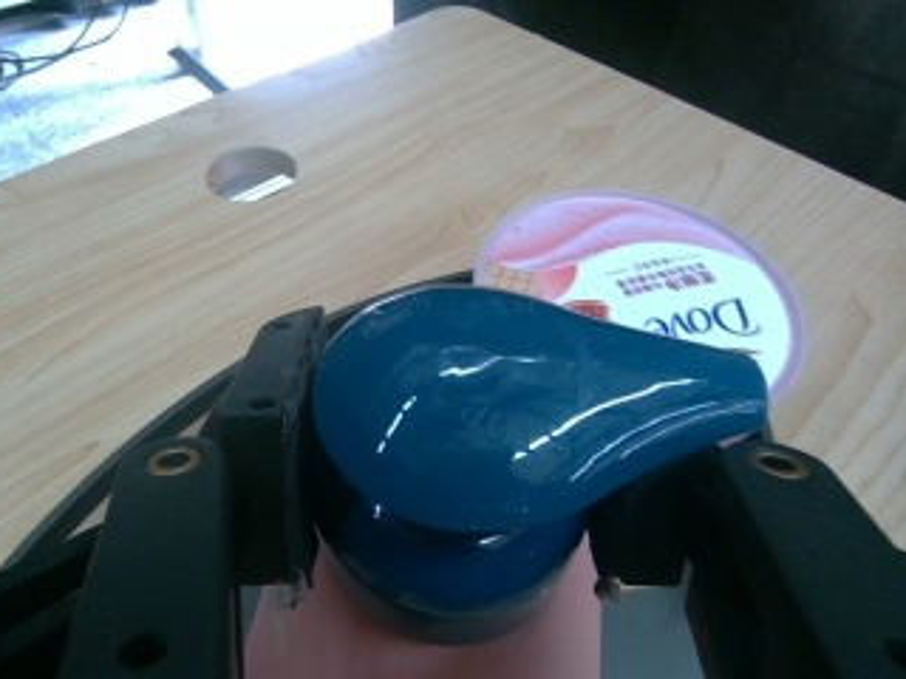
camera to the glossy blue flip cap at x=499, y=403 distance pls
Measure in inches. 3.0 inches, roughly.
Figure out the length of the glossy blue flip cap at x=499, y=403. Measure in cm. My estimate is 4.6 centimeters.
